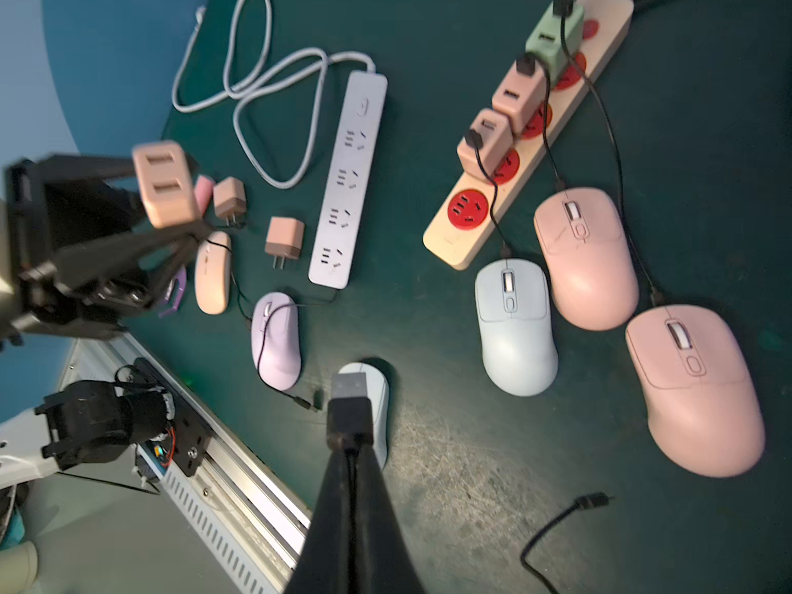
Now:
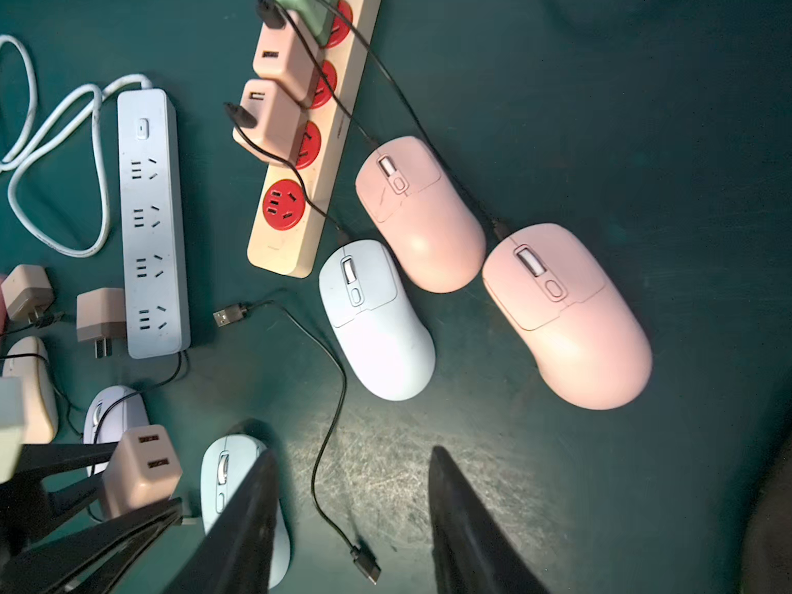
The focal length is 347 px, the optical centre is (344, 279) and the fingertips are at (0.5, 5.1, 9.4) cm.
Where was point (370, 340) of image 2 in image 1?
[509, 341]
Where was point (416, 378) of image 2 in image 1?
[534, 384]
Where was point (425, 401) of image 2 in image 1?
[533, 404]
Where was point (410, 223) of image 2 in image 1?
[579, 265]
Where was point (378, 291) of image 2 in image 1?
[530, 307]
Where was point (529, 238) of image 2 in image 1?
[684, 315]
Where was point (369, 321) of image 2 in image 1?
[514, 327]
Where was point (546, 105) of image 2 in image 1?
[746, 205]
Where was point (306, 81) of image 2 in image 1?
[527, 118]
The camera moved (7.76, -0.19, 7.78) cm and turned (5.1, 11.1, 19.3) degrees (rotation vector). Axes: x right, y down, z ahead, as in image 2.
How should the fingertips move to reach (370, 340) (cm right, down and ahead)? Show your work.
Match in image 1: (509, 341)
Lens distortion: small
Without the rotation = (509, 341) rotated by (-5.1, -11.1, -19.3) degrees = (450, 323)
Parallax in x = 450 - 370 = 80 px
Pixels from centre = 450 - 344 = 106 px
Depth = (focal length × move right - pixels from centre × move ahead) / parallax = (347 × 7.76 - 106 × 7.78) / 80 = (2692.72 - 824.68) / 80 = 1868.04 / 80 = 23.4 cm
Right of the camera ≈ 1.8 cm
Down from the camera ≈ 3.8 cm
From the fingertips = (right, down, depth) - fingertips = (1.8, 3.8, 23.4) - (0.5, 5.1, 9.4) = (1.3, -1.3, 14.0) cm
Is that point where the fingertips would close? no
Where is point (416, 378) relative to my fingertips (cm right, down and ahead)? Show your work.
Match in image 1: (534, 384)
Lens distortion: small
Without the rotation = (534, 384) rotated by (-5.1, -11.1, -19.3) degrees = (485, 353)
Parallax in x = 485 - 416 = 69 px
Pixels from centre = 485 - 344 = 141 px
Depth = (focal length × move right - pixels from centre × move ahead) / parallax = (347 × 7.76 - 141 × 7.78) / 69 = (2692.72 - 1096.98) / 69 = 1595.74 / 69 = 23.1 cm
Right of the camera ≈ 4.8 cm
Down from the camera ≈ 6.1 cm
From the fingertips = (right, down, depth) - fingertips = (4.8, 6.1, 23.1) - (0.5, 5.1, 9.4) = (4.3, 1.0, 13.7) cm
Is that point where the fingertips would close? no
